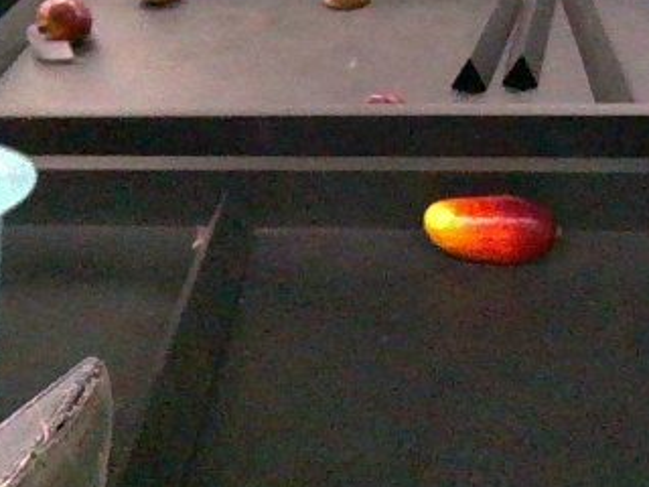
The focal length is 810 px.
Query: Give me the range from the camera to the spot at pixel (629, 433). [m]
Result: Approximately 0.601 m.
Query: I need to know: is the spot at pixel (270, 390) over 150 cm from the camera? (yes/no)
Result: No.
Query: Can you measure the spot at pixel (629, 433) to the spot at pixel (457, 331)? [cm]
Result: Approximately 16.8 cm.
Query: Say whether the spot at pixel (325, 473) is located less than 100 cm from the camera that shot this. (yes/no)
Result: Yes.
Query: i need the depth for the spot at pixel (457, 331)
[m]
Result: Approximately 0.705 m.
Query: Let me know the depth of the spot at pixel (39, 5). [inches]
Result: Approximately 54.8 in.
